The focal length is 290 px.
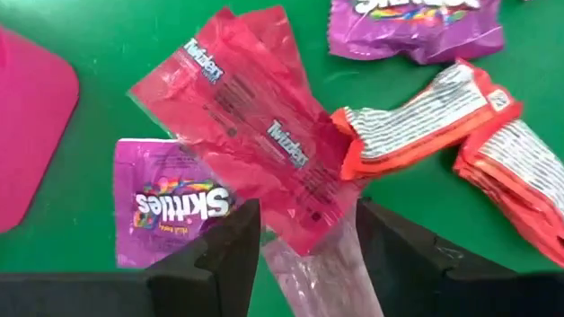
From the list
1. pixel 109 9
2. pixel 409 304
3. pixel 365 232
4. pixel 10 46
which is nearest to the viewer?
pixel 409 304

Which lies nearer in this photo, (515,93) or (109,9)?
(515,93)

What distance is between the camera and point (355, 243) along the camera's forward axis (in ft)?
0.48

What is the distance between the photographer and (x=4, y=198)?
154 mm

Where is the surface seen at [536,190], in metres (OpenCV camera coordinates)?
(0.109, 0.014, 0.123)

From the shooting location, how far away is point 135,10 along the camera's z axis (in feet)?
0.53

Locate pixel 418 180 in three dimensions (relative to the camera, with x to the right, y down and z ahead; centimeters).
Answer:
(6.9, 1.1, 14.6)

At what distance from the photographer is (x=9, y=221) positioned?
16.6 cm

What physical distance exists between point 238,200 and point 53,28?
15.0 centimetres

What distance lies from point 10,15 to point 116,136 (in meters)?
0.10

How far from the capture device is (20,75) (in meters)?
0.13

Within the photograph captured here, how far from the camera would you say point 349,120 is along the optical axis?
12.7cm

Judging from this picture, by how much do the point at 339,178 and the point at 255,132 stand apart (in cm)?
4.5

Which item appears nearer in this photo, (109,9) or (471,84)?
(471,84)

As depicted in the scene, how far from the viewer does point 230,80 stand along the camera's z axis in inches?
5.29

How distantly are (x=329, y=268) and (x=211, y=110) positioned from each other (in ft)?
0.32

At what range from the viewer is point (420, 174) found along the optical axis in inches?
5.72
